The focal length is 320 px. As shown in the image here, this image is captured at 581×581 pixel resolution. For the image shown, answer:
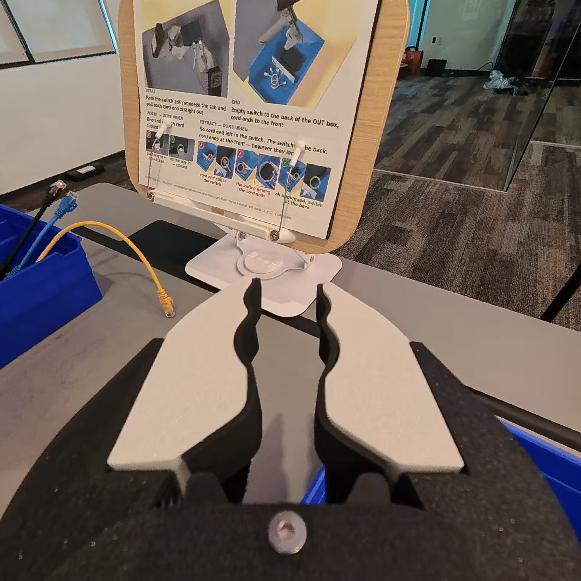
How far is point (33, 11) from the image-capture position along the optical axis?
239.5cm

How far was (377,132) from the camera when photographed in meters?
0.290

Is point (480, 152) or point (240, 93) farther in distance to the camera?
point (480, 152)

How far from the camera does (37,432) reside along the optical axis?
0.326m

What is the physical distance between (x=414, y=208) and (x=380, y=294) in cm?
194.3

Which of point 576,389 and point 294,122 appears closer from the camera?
point 294,122

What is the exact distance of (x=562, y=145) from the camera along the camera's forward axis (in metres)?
3.078

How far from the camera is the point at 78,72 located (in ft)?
8.786

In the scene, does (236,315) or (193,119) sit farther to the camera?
(193,119)

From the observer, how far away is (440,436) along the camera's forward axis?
0.066 m

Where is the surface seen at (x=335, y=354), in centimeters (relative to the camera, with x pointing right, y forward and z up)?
(1.2, 8.8, -1.8)

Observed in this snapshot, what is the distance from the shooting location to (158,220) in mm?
658

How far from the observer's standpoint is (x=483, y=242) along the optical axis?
6.124 feet

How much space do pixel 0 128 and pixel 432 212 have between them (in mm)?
3073

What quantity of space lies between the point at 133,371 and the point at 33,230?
51.9 cm

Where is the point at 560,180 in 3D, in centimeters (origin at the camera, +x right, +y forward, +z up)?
(205.0, 248.9, 82.3)

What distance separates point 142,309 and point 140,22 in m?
0.340
